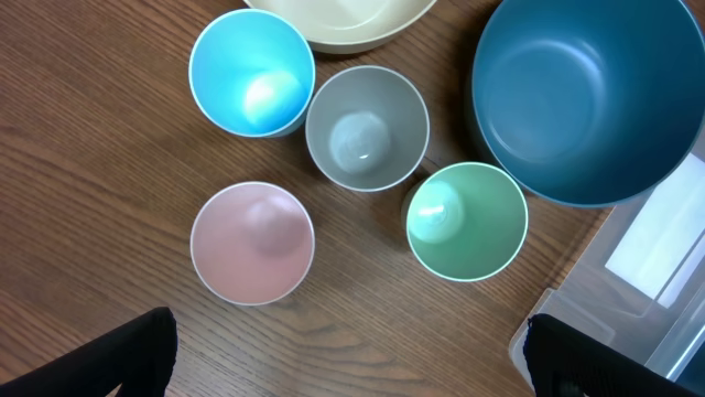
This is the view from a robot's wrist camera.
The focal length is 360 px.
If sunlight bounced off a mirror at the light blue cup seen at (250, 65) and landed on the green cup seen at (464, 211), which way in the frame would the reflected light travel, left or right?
right

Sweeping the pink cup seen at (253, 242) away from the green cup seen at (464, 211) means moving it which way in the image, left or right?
left

